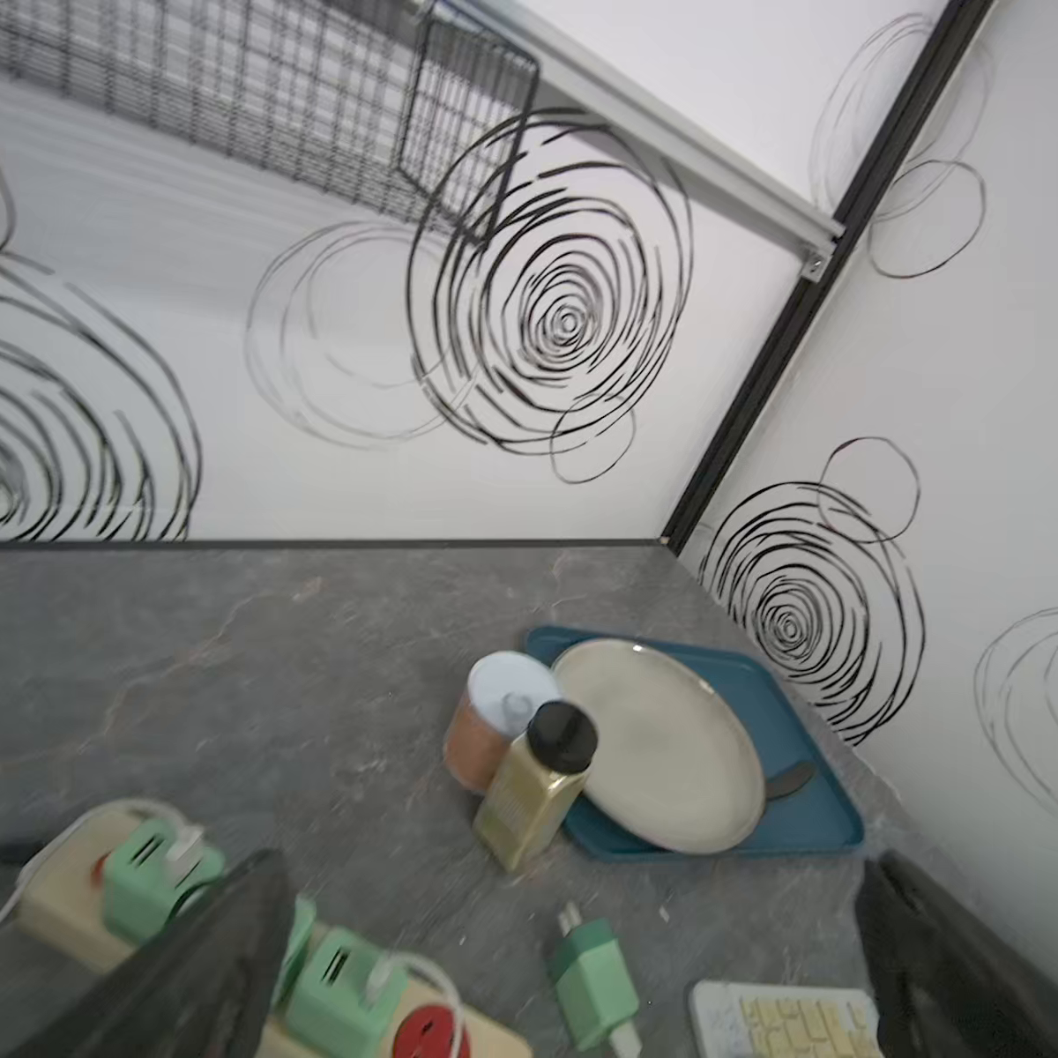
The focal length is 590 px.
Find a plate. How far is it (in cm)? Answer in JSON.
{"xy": [674, 780], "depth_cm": 49.2}
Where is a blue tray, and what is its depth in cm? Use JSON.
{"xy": [809, 821], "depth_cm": 53.1}
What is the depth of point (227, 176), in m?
0.409
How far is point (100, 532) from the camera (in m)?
0.490
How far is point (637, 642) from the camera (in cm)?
62.3
